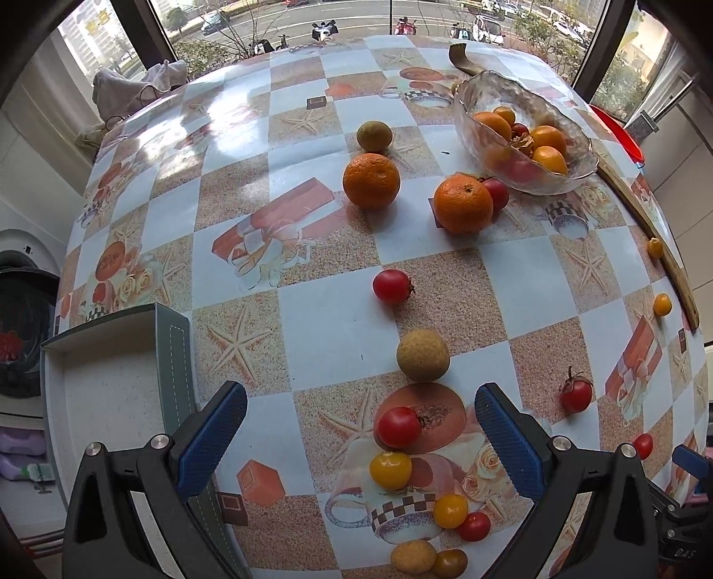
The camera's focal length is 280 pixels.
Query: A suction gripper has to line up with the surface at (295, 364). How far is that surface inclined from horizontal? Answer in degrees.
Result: Roughly 0 deg.
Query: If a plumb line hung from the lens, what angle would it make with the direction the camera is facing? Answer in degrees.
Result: Roughly 19 deg.
